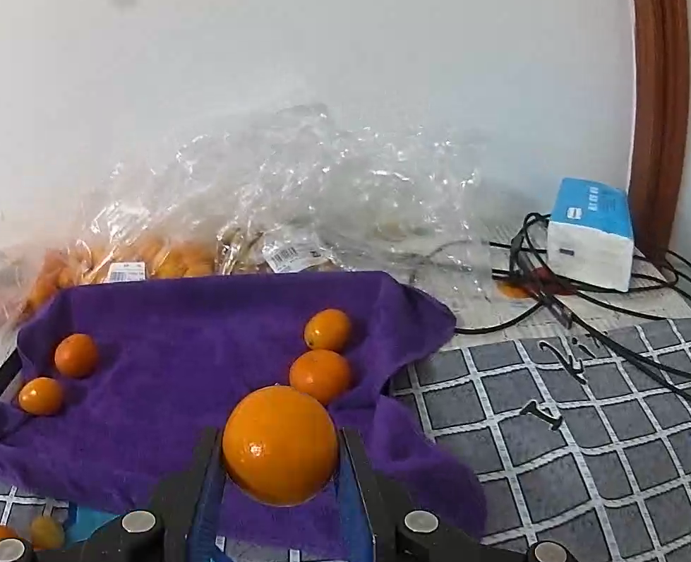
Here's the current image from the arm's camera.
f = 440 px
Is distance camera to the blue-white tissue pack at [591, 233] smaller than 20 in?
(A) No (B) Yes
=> (B)
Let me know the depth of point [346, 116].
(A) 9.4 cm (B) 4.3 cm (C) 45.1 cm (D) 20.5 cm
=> (C)
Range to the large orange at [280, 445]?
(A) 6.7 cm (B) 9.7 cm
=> (B)
